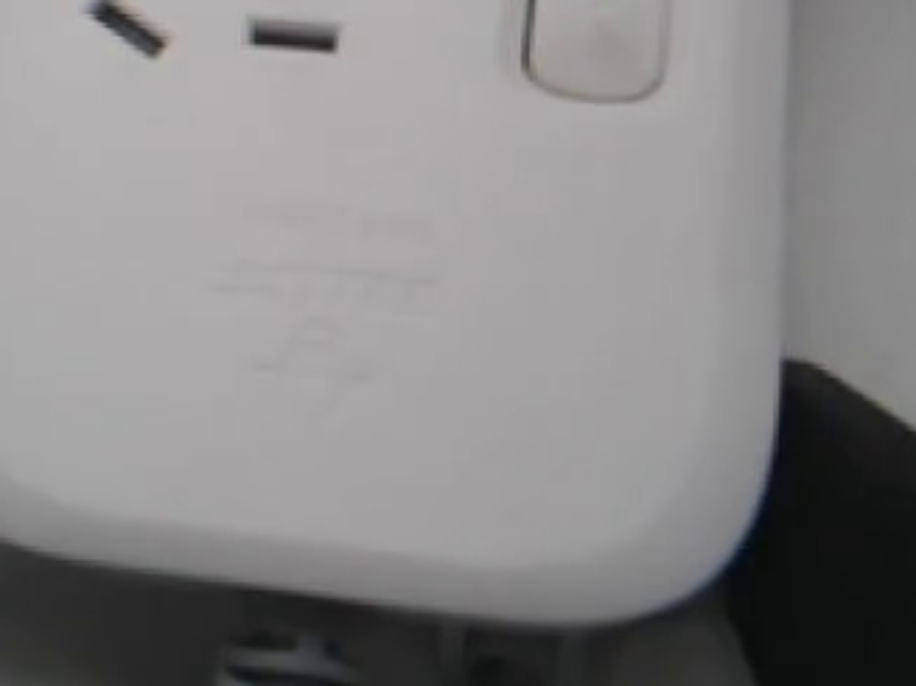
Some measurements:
1. Looking through the gripper camera, what's the vertical distance between the gripper's aim line and the strip located at x=326, y=303, in mm?
28 up
